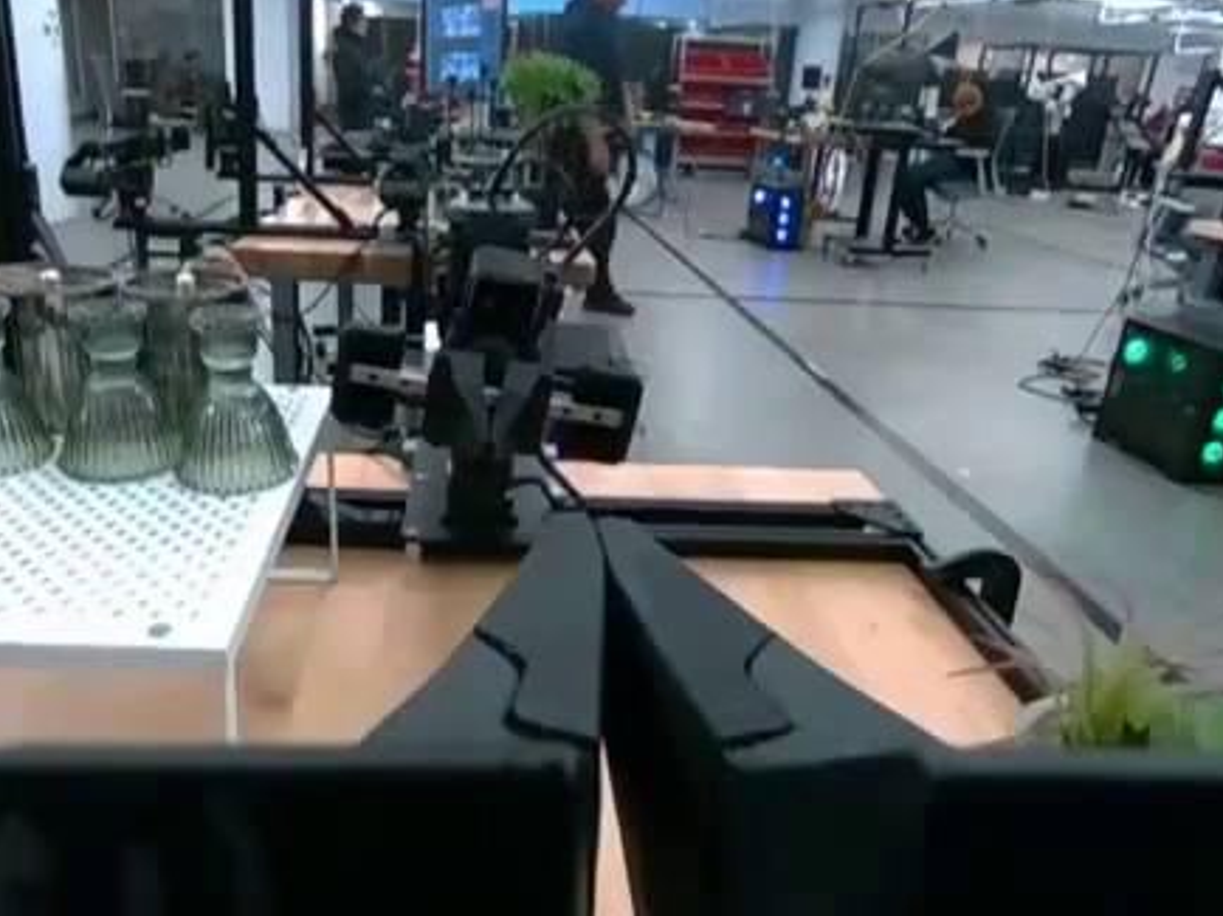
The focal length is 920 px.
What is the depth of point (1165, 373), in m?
3.16
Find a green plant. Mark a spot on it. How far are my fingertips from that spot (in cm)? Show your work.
Where the fingertips would meet: at (603, 561), depth ≈ 10.9 cm
Green plant: at (548, 83), depth ≈ 213.8 cm
Forward = object depth - fingertip depth = 213.8 - 10.9 = 202.9 cm
Right of the fingertips ≈ 6.8 cm
Down from the fingertips ≈ -77.3 cm
Straight-line distance = √(forward² + right² + down²) = √(202.9² + 6.8² + (-77.3)²) = 217.2 cm
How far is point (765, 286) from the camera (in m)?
5.31
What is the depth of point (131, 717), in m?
0.54
